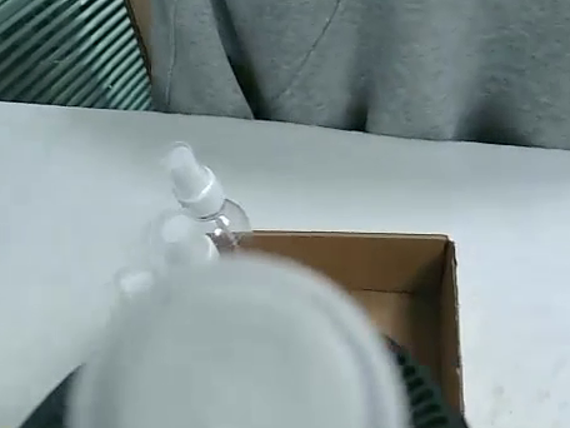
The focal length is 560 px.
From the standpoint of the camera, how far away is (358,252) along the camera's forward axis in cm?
34.8

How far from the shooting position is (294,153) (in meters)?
0.495

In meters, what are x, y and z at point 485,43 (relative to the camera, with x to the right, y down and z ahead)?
(0.141, -0.119, 0.411)

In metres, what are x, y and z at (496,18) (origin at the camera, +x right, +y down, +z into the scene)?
(0.143, -0.132, 0.397)

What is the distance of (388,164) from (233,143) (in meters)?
0.144

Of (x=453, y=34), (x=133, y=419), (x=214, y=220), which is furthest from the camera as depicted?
(x=453, y=34)

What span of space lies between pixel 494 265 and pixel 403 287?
68mm

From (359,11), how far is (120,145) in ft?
0.821

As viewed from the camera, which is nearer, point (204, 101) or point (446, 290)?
point (446, 290)

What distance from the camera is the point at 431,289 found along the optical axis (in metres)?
0.364

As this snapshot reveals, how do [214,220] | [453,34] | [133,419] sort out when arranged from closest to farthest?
[133,419], [214,220], [453,34]

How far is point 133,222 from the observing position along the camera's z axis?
461 millimetres

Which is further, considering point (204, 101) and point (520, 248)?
point (204, 101)

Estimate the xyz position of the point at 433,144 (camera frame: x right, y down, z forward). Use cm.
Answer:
(12.2, -5.7, 47.5)

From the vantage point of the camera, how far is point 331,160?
1.573ft

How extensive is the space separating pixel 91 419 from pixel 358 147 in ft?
1.362

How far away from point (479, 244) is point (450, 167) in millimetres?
81

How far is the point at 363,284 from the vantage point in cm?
37.1

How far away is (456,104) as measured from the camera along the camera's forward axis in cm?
45.3

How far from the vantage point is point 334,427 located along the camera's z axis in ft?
0.301

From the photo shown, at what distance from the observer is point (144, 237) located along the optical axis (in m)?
0.448

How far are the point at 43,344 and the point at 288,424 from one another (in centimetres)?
34.1

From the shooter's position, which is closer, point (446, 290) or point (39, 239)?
point (446, 290)
